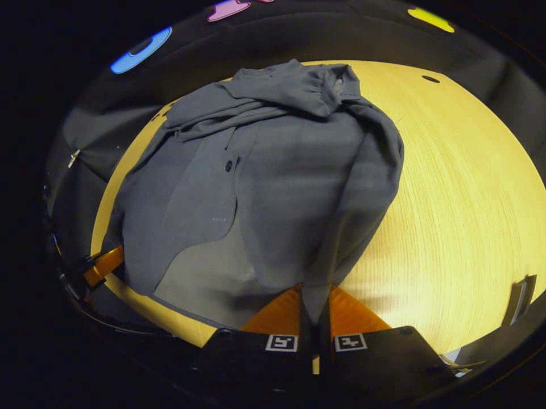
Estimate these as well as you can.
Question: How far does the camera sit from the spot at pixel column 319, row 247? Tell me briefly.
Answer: Close to 14.5 cm.

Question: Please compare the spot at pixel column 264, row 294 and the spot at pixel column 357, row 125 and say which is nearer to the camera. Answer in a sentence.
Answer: The spot at pixel column 264, row 294 is nearer the lens.

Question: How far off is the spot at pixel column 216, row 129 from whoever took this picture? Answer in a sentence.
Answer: It's roughly 26.8 cm from the lens.

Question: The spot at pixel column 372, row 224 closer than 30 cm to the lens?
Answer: yes

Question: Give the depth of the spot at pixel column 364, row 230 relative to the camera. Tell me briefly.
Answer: Around 13.6 cm.

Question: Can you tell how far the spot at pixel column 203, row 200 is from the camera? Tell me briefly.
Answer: 21.0 cm from the camera.

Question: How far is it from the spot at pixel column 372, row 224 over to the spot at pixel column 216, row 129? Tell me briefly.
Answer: Looks like 27.4 cm.

